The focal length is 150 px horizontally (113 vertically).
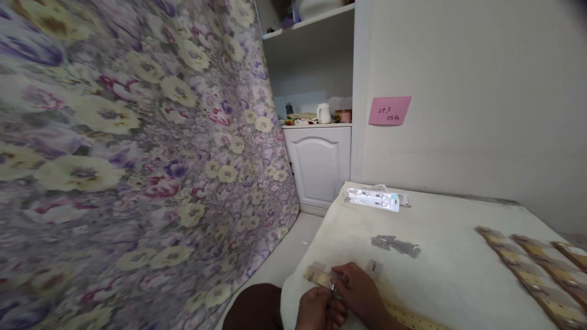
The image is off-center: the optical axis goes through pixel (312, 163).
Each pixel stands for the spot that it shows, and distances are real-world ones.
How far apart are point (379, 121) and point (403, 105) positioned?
10.9 cm

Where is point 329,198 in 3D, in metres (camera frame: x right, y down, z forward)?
(0.115, 0.317, 1.029)

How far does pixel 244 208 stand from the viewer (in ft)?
2.475

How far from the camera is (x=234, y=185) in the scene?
68.5 centimetres

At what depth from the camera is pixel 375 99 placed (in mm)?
614

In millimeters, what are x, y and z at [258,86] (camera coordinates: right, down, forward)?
(-251, -466, 683)

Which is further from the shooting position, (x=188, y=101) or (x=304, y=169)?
(x=304, y=169)

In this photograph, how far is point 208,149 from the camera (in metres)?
0.558

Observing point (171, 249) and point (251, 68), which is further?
point (251, 68)

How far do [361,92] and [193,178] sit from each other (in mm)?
760

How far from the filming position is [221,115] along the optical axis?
57.3cm

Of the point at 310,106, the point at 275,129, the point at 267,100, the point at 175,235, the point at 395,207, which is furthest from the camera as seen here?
the point at 310,106

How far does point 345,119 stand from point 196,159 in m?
0.713

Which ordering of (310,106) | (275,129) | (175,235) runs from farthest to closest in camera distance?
(310,106) → (275,129) → (175,235)

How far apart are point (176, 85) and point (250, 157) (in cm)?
42.4

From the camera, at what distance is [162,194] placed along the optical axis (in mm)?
426

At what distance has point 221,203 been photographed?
2.019ft

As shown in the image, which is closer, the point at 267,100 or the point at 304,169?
the point at 267,100

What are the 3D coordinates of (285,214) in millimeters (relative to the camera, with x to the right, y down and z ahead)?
(-196, 481, 1063)

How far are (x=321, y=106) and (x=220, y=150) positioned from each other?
562 millimetres

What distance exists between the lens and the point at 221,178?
0.610 m

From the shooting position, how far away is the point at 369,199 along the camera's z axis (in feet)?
2.147

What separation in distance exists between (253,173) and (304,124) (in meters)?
0.456
